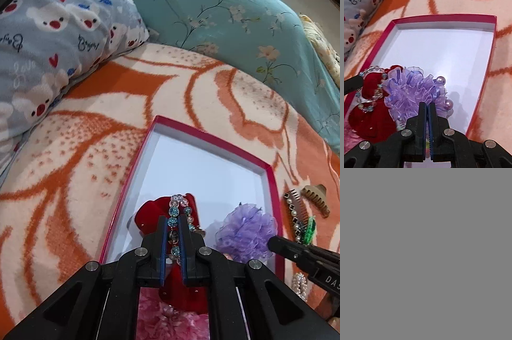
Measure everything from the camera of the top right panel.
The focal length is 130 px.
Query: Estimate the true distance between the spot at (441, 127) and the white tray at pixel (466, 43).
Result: Around 134 mm
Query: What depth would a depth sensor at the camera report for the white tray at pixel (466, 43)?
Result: Around 179 mm
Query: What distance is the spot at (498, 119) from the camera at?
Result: Around 129 mm
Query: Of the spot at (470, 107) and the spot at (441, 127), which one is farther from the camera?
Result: The spot at (470, 107)
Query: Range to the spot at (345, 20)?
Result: Around 292 mm
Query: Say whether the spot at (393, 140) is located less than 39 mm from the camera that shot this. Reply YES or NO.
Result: NO
